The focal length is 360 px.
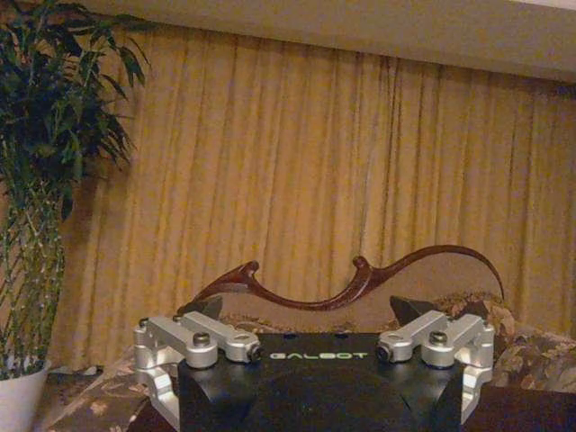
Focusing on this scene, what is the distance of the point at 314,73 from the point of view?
7.822 feet

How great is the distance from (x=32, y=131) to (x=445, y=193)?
7.812 ft

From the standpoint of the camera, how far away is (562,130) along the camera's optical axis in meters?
2.54

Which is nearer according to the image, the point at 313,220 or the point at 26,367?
the point at 26,367

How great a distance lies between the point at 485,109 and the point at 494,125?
0.432 ft

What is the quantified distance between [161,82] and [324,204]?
52.27 inches

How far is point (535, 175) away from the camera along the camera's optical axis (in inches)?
98.50

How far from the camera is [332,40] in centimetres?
223.0

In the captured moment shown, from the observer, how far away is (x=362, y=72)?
2405 mm

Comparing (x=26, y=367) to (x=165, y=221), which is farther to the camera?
(x=165, y=221)

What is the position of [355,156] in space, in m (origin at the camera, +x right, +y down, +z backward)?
(0.443, -0.429, -2.375)

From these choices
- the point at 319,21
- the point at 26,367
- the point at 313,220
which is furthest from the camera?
the point at 313,220

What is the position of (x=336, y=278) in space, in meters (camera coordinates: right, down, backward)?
(0.312, 0.386, -2.339)

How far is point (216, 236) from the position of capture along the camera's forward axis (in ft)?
7.53

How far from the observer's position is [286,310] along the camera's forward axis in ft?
5.72

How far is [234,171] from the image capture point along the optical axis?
2308 mm

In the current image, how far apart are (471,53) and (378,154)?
825mm

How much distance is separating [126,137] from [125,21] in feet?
1.82

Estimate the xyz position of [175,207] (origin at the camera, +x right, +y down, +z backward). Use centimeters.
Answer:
(-72.6, -8.2, -227.7)

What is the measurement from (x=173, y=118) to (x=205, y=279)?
3.486 ft

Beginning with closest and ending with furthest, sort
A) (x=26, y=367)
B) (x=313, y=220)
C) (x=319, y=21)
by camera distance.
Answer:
(x=26, y=367)
(x=319, y=21)
(x=313, y=220)

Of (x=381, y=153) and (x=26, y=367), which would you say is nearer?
(x=26, y=367)

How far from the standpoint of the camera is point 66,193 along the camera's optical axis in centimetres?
171.5
